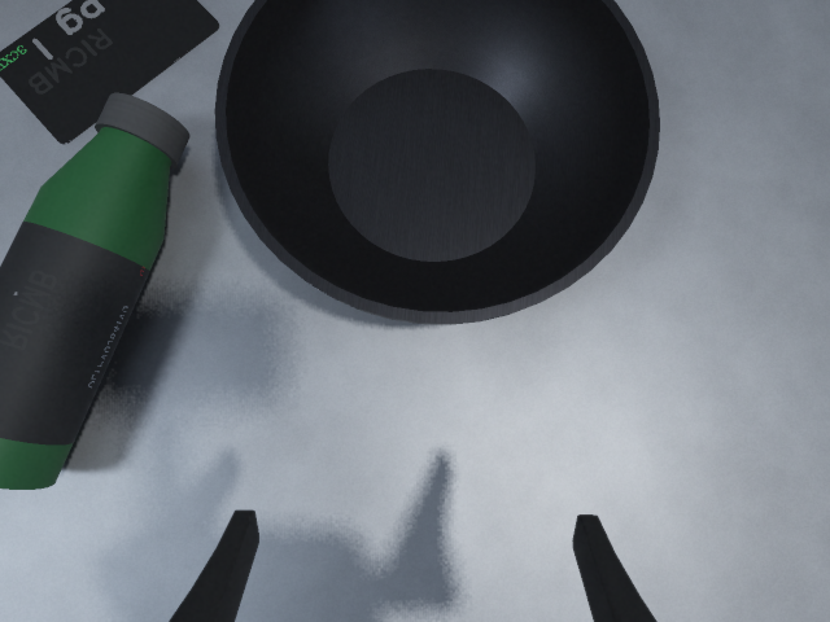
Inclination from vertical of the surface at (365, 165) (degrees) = 90
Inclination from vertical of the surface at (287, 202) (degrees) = 40
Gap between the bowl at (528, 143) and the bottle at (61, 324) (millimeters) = 24
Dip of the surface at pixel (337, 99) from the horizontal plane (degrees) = 38
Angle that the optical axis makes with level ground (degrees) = 79
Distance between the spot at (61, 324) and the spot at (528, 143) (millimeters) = 188
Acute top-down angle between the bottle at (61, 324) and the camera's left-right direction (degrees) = 72
